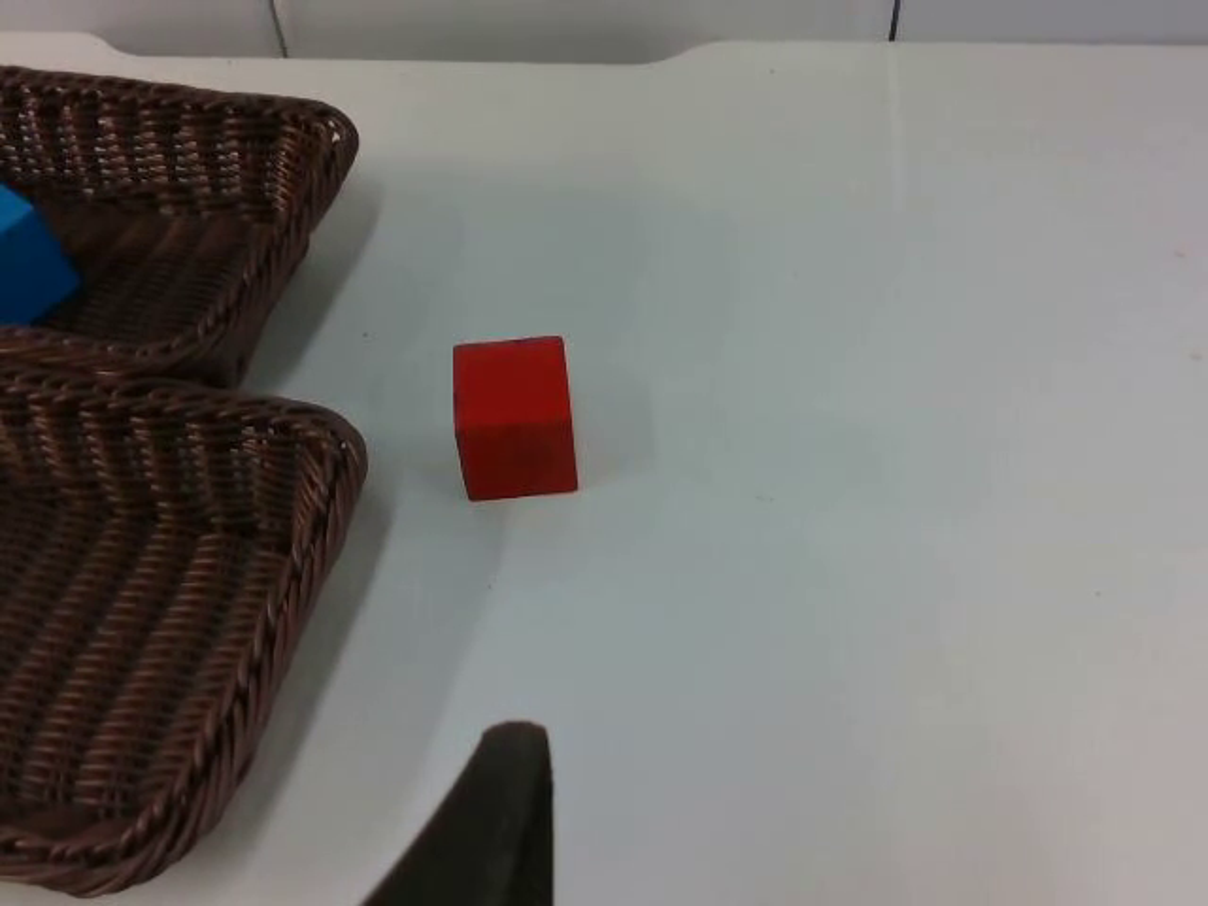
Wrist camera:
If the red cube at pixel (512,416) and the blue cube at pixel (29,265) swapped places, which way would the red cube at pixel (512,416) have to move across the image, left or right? left
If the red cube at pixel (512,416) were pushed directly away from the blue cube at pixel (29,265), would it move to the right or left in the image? right
